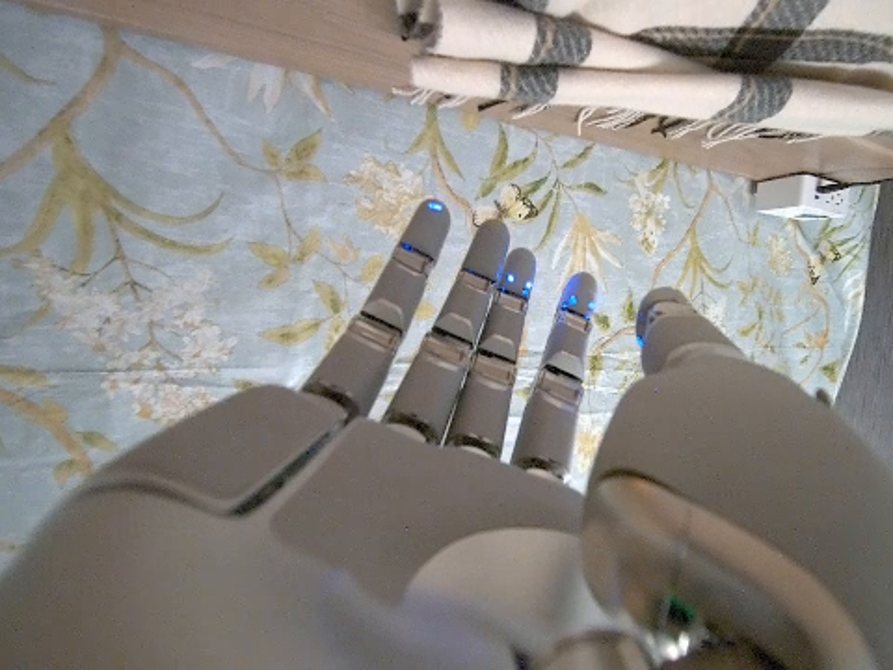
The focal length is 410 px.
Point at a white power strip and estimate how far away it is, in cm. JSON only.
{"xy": [789, 198], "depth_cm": 62.6}
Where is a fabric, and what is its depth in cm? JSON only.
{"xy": [166, 188], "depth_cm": 33.5}
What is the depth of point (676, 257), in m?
0.605
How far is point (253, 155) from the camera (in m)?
0.359
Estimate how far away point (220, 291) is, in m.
0.360
